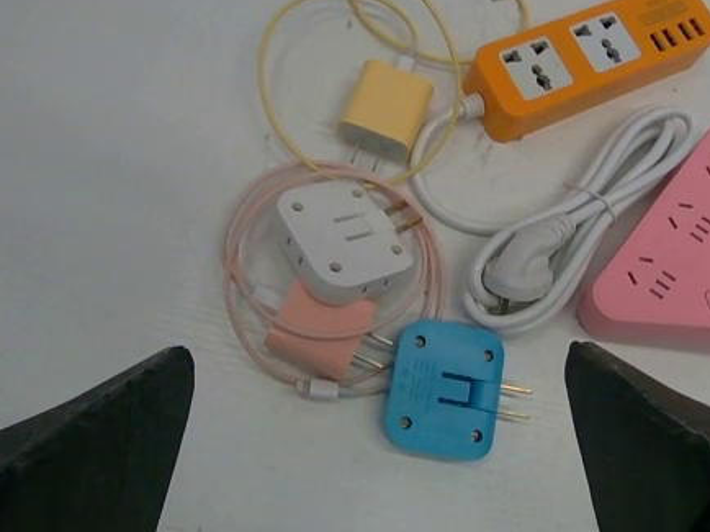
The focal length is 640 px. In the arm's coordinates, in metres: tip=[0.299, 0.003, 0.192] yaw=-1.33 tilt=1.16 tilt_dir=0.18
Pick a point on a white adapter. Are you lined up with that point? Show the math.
White adapter: at (346, 241)
Spot straight below the gripper: (348, 409)
Error right in the picture: about -0.005 m
Error up in the picture: about 0.076 m
Picture right, in the arm's axes = (cos(yaw), sin(yaw)) = (cos(-1.33), sin(-1.33)) = (0.238, -0.971)
Picture up, in the arm's axes = (-sin(yaw), cos(yaw)) = (0.971, 0.238)
Move = error right * picture right + error up * picture up = -0.005 * (0.238, -0.971) + 0.076 * (0.971, 0.238) = (0.073, 0.023) m
New position = tip + move = (0.299, 0.003) + (0.073, 0.023) = (0.372, 0.026) m
Distance to move = sqrt(0.073^2 + 0.023^2) = 0.077 m
Lined up (within 0.02 m)? 0.077 >= 0.02, so no
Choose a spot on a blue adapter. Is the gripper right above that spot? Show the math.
Blue adapter: at (445, 388)
Spot straight below the gripper: (348, 409)
Error right in the picture: about 0.046 m
Error up in the picture: about 0.008 m
Picture right, in the arm's axes = (cos(yaw), sin(yaw)) = (cos(-1.33), sin(-1.33)) = (0.238, -0.971)
Picture up, in the arm's axes = (-sin(yaw), cos(yaw)) = (0.971, 0.238)
Move = error right * picture right + error up * picture up = 0.046 * (0.238, -0.971) + 0.008 * (0.971, 0.238) = (0.019, -0.043) m
New position = tip + move = (0.299, 0.003) + (0.019, -0.043) = (0.318, -0.040) m
Distance to move = sqrt(0.019^2 + (-0.043)^2) = 0.047 m
Lined up (within 0.02 m)? 0.047 >= 0.02, so no
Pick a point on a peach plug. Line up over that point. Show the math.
Peach plug: at (318, 320)
Spot straight below the gripper: (348, 409)
Error right in the picture: about -0.016 m
Error up in the picture: about 0.039 m
Picture right, in the arm's axes = (cos(yaw), sin(yaw)) = (cos(-1.33), sin(-1.33)) = (0.238, -0.971)
Picture up, in the arm's axes = (-sin(yaw), cos(yaw)) = (0.971, 0.238)
Move = error right * picture right + error up * picture up = -0.016 * (0.238, -0.971) + 0.039 * (0.971, 0.238) = (0.034, 0.025) m
New position = tip + move = (0.299, 0.003) + (0.034, 0.025) = (0.333, 0.028) m
Distance to move = sqrt(0.034^2 + 0.025^2) = 0.042 m
Lined up before the move (within 0.02 m)? 0.042 >= 0.02, so no
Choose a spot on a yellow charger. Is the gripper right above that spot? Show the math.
Yellow charger: at (385, 107)
Spot straight below the gripper: (348, 409)
Error right in the picture: about 0.015 m
Error up in the picture: about 0.156 m
Picture right, in the arm's axes = (cos(yaw), sin(yaw)) = (cos(-1.33), sin(-1.33)) = (0.238, -0.971)
Picture up, in the arm's axes = (-sin(yaw), cos(yaw)) = (0.971, 0.238)
Move = error right * picture right + error up * picture up = 0.015 * (0.238, -0.971) + 0.156 * (0.971, 0.238) = (0.155, 0.023) m
New position = tip + move = (0.299, 0.003) + (0.155, 0.023) = (0.454, 0.026) m
Distance to move = sqrt(0.155^2 + 0.023^2) = 0.157 m
Lined up (within 0.02 m)? 0.157 >= 0.02, so no
